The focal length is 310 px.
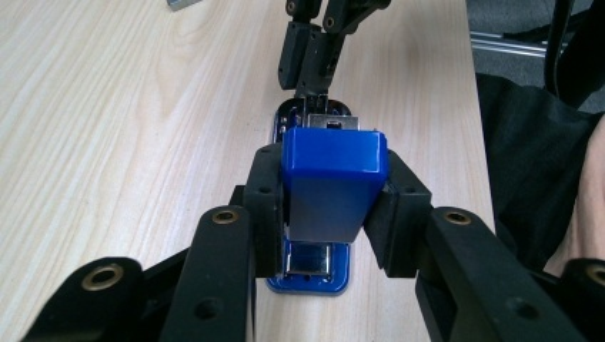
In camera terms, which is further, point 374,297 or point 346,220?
point 374,297

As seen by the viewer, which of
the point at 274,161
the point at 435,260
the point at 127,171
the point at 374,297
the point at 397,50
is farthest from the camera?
the point at 397,50

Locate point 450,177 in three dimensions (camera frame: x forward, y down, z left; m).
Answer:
(0.217, 0.004, -0.104)

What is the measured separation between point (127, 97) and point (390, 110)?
208mm

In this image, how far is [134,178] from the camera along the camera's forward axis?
0.704 ft

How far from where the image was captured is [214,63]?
26.2 centimetres

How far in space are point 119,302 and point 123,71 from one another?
0.859ft

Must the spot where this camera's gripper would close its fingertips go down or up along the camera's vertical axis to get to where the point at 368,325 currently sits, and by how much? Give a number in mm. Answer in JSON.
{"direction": "down", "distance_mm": 80}

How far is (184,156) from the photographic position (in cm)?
22.3

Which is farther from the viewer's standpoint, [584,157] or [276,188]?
[584,157]

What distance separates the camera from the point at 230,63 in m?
0.262

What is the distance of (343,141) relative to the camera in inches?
2.95

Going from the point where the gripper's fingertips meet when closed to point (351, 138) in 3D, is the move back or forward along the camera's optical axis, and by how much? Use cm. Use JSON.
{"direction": "back", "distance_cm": 3.8}

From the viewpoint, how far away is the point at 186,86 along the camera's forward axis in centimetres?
25.1

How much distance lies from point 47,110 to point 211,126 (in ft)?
0.431

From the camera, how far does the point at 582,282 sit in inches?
2.21

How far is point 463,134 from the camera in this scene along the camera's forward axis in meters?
0.233

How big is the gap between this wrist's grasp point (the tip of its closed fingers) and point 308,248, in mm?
79

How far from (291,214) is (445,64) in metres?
0.242

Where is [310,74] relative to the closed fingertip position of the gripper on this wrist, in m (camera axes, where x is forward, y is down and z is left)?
(0.071, -0.065, 0.005)

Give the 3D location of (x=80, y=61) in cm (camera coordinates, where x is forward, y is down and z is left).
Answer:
(26.2, -9.4, 19.0)

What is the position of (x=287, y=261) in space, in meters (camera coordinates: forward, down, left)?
(0.180, 0.053, 0.009)

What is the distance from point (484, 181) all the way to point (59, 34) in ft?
1.230

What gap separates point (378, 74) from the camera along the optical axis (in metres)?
0.258

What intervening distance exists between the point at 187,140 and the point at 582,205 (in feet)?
0.938

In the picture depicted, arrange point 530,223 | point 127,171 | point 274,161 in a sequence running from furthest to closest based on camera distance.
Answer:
point 530,223
point 127,171
point 274,161

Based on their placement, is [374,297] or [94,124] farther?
[94,124]
